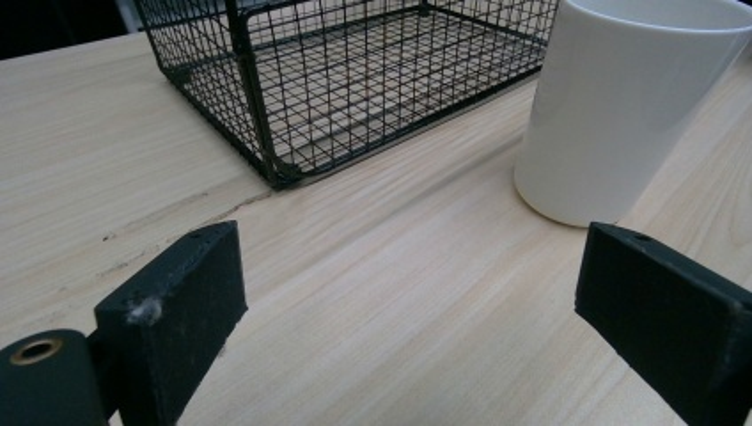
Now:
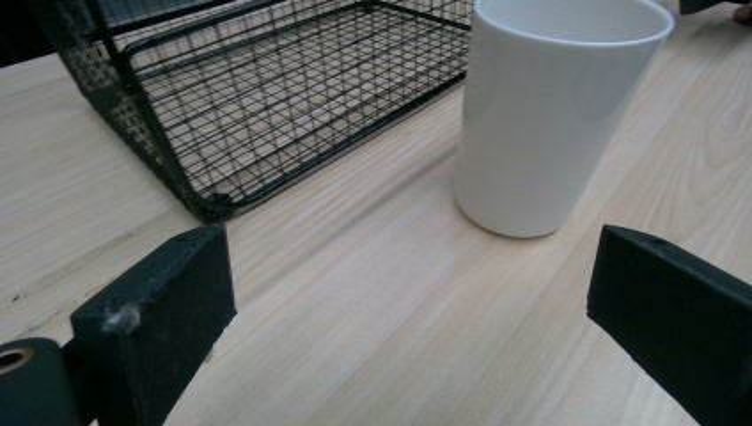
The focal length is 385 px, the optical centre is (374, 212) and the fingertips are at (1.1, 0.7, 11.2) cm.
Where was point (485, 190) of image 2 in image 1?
[549, 176]
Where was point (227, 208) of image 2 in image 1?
[299, 176]
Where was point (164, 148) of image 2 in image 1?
[258, 111]
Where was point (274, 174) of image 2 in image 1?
[340, 151]
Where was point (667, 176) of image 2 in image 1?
[727, 184]
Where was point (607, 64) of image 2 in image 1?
[695, 51]
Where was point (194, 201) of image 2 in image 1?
[272, 166]
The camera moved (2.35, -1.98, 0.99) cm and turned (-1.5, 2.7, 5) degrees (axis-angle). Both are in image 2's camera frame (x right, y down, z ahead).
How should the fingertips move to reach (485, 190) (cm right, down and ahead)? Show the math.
In image 1: (549, 176)
Lens distortion: small
Corrected for the turn = (549, 176) rotated by (1.5, -2.7, -5) degrees = (524, 153)
Disparity in x = 524 - 485 = 39 px
Pixels from centre = 524 - 374 = 150 px
Depth = (focal length * move right - pixels from centre * move ahead) / disparity = (385 * 2.35 - 150 * 0.99) / 39 = (904.75 - 148.5) / 39 = 756.25 / 39 = 19.4 cm
Right of the camera = (x - centre x) * depth / focal length = (485 - 374) * 19.4 / 385 = 5.6 cm
Down from the camera = (y - centre y) * depth / focal length = (190 - 212) * 19.4 / 385 = -1.1 cm
Offset = (right, down, depth) - fingertips = (5.6, -1.1, 19.4) - (1.1, 0.7, 11.2) = (4.5, -1.8, 8.2) cm
Between the fingers? no
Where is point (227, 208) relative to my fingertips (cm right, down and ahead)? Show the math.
In image 1: (299, 176)
Lens distortion: small
Corrected for the turn = (299, 176) rotated by (1.5, -2.7, -5) degrees = (276, 173)
Disparity in x = 276 - 227 = 49 px
Pixels from centre = 276 - 374 = -98 px
Depth = (focal length * move right - pixels from centre * move ahead) / disparity = (385 * 2.35 - (-98) * 0.99) / 49 = (904.75 - (-97.02)) / 49 = 1001.77 / 49 = 20.4 cm
Right of the camera = (x - centre x) * depth / focal length = (227 - 374) * 20.4 / 385 = -7.8 cm
Down from the camera = (y - centre y) * depth / focal length = (208 - 212) * 20.4 / 385 = -0.2 cm
Offset = (right, down, depth) - fingertips = (-7.8, -0.2, 20.4) - (1.1, 0.7, 11.2) = (-8.9, -0.9, 9.2) cm
Between the fingers? no
